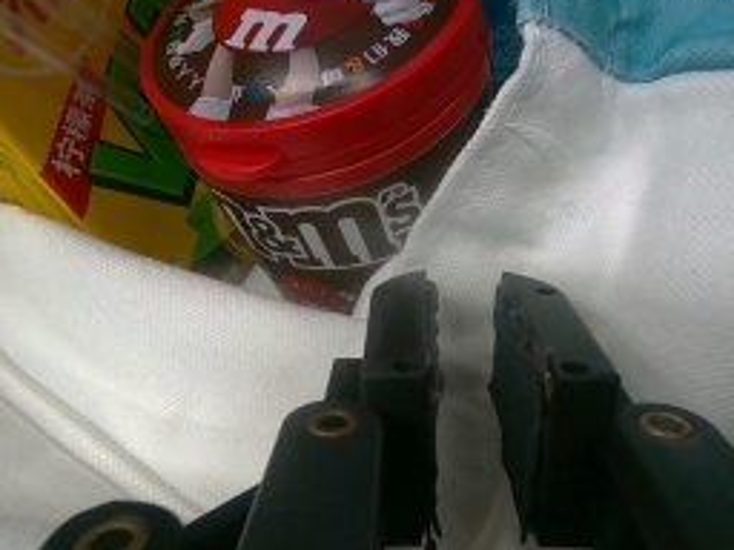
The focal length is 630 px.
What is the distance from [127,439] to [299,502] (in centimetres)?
9.1

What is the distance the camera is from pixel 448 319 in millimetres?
100

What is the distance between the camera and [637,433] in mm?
66

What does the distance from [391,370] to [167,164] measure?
0.10 m

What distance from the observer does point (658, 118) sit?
0.319ft

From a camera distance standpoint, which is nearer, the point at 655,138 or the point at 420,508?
the point at 420,508

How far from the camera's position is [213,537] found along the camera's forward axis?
6.3cm

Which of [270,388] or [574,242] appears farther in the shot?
[270,388]

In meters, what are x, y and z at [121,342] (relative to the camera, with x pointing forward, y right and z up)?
(0.134, -0.051, -0.014)

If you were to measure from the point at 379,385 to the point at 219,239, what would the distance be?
105 millimetres

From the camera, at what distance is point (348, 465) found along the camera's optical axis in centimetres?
6.3

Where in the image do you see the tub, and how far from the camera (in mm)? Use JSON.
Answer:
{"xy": [325, 87], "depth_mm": 98}

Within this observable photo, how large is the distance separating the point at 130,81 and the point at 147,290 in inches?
1.76

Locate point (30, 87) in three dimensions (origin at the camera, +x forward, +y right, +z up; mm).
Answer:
(123, -64, 36)

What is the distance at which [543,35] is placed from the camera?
0.293ft

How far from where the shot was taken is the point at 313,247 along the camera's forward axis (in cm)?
11.8

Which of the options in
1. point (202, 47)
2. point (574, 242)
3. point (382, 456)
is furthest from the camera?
point (202, 47)

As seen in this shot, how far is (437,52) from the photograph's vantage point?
0.10m
